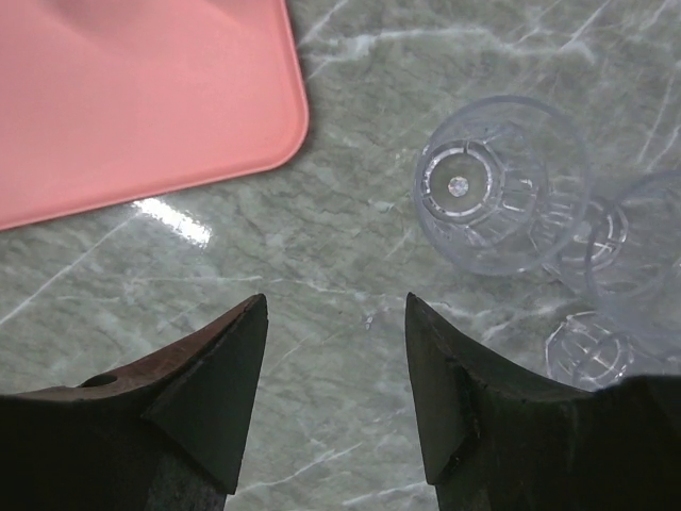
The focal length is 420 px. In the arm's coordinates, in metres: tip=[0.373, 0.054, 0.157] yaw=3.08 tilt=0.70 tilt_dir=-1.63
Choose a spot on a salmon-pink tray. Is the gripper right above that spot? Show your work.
Salmon-pink tray: pixel (133, 98)
Going straight down, the gripper lands at: (345, 243)
Error right in the image ≈ -0.138 m
Error up in the image ≈ 0.098 m
Image right, in the arm's axes = (cos(yaw), sin(yaw)) = (cos(3.08), sin(3.08)) = (-0.998, 0.062)
Image up, in the arm's axes = (-sin(yaw), cos(yaw)) = (-0.062, -0.998)
Move = error right × image right + error up × image up = -0.138 × (-0.998, 0.062) + 0.098 × (-0.062, -0.998) = (0.132, -0.106) m
Goal = tip + move = (0.373, 0.054) + (0.132, -0.106) = (0.505, -0.052) m
Length of the move = √(0.132² + (-0.106)²) = 0.169 m
Lined up (within 0.02 m)? 0.169 ≥ 0.02, so no
